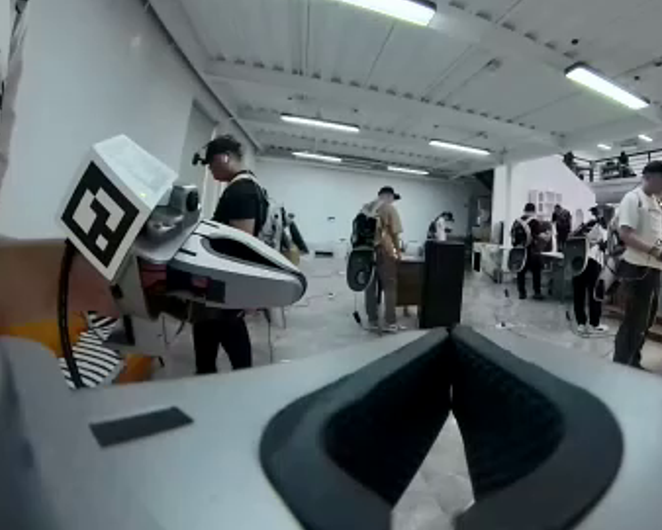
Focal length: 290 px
**For the surface at column 588, row 313 and the surface at column 377, row 106, whose distance to the camera is larger?**
the surface at column 377, row 106

**farther from camera: the surface at column 629, row 227 or the surface at column 535, row 135?**
the surface at column 535, row 135

**Say which is nearer to the lens: the surface at column 455, row 57 or the surface at column 351, row 317.**
the surface at column 455, row 57

**Between the surface at column 629, row 227 and the surface at column 351, row 317, how far is it? Use m.**
~3.18 m

**How far apart are the surface at column 588, row 313 and the surface at column 377, row 106 in real space, point to point? Use m.**
~3.96 m

